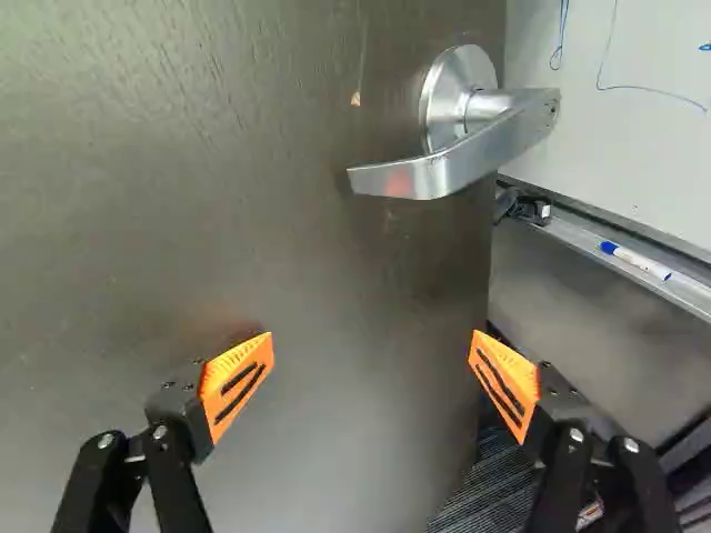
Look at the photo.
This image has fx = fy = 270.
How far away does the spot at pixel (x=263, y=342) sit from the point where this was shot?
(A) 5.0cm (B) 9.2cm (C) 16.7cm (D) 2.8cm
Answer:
C
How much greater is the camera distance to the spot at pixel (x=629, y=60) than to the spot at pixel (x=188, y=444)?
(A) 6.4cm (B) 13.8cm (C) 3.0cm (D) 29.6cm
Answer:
D
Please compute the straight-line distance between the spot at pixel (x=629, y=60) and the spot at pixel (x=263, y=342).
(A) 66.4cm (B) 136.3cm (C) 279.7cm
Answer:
A
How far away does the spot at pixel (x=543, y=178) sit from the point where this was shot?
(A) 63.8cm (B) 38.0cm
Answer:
A
